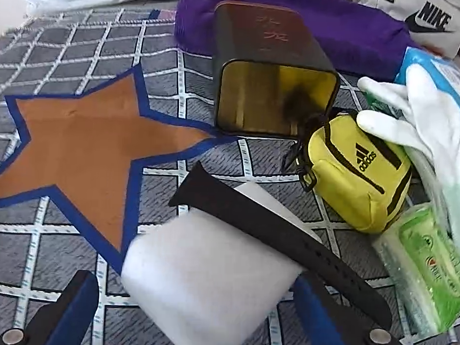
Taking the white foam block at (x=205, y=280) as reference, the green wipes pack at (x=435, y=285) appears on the right side in the photo.
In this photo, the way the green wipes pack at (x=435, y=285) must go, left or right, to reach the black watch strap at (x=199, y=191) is left.
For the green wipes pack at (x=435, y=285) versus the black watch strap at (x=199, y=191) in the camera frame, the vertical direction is down.
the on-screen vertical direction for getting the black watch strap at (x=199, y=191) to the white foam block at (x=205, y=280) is down
